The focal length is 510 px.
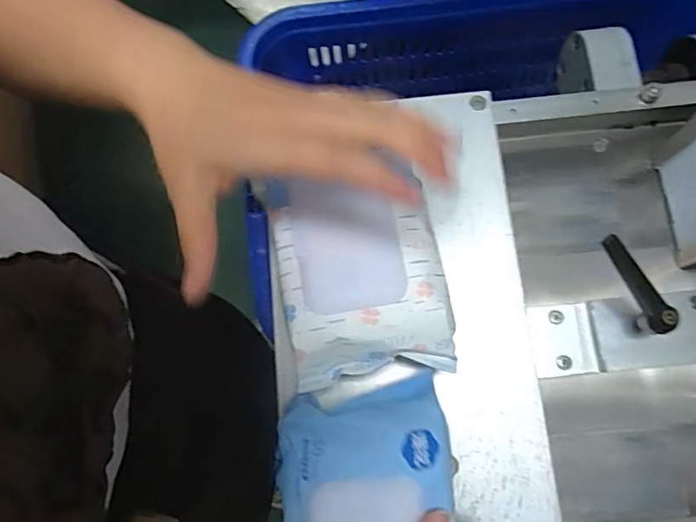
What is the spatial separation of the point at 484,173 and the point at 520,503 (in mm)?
229

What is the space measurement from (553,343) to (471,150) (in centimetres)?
15.3

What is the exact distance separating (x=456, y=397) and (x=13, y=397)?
0.846ft

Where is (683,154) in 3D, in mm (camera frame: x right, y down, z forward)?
(259, -82, 382)

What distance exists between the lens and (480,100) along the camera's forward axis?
0.39 m

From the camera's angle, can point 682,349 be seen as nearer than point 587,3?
Yes

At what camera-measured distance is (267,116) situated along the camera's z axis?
0.24 meters

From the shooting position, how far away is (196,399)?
0.54 m

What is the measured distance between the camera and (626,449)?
36.9 centimetres

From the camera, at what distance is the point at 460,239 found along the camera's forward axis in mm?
369

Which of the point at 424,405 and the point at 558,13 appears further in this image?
the point at 558,13

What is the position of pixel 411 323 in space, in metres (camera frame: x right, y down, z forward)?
(0.037, 0.036, 0.294)

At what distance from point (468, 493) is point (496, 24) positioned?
0.65 m

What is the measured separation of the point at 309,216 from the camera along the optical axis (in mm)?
308

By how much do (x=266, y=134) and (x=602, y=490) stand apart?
0.34 m

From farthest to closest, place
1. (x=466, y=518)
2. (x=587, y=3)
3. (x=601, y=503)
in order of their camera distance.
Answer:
1. (x=587, y=3)
2. (x=601, y=503)
3. (x=466, y=518)

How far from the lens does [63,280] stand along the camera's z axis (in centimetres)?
24.0

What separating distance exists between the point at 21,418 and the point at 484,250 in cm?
28.8

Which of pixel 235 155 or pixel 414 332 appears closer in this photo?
pixel 235 155

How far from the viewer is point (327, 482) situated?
27.6 centimetres

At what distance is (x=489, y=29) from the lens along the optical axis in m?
0.74

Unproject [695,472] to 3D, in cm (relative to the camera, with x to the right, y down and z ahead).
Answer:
(25.8, 15.7, 36.7)

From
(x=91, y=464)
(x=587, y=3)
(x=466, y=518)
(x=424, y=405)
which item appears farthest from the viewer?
(x=587, y=3)
